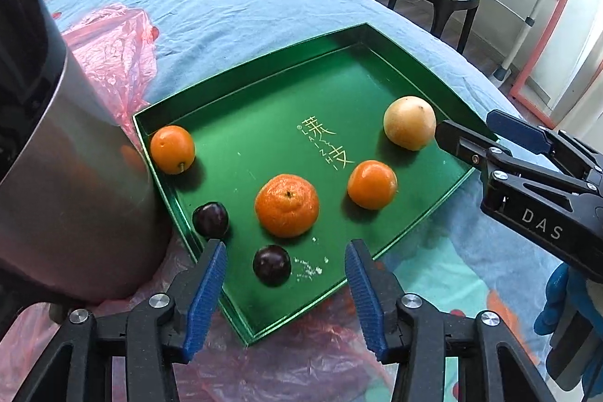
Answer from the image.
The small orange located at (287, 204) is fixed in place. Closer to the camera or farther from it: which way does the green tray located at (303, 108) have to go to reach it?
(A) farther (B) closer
B
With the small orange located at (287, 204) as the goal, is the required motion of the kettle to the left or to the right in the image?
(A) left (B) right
B
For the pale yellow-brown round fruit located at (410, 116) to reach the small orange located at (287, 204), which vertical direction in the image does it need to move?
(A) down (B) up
A
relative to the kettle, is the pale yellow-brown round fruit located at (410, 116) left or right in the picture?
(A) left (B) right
B
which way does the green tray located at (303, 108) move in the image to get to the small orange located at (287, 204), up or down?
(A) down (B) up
A
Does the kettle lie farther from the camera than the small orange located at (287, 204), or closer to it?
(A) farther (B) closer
B
